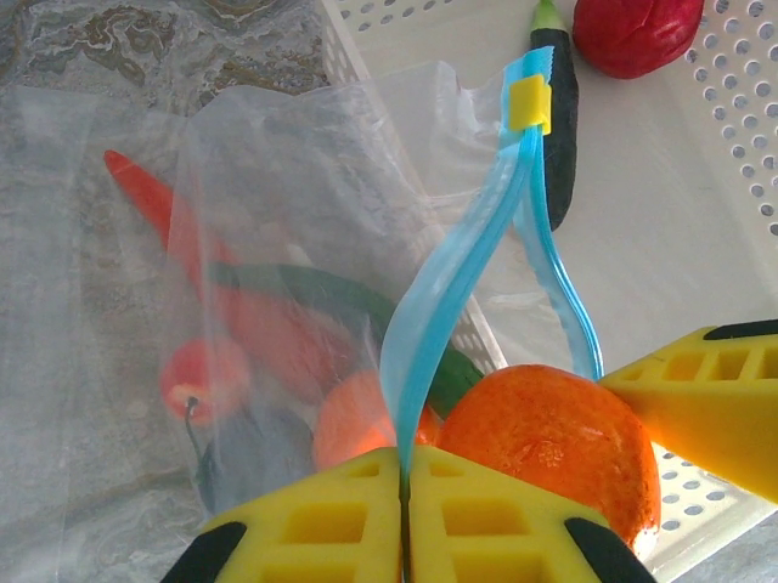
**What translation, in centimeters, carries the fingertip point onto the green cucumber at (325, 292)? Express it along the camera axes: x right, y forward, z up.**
-4.1, 17.7, 3.5

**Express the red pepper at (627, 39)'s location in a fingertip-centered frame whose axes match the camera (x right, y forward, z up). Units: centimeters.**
13.8, 19.0, 18.7

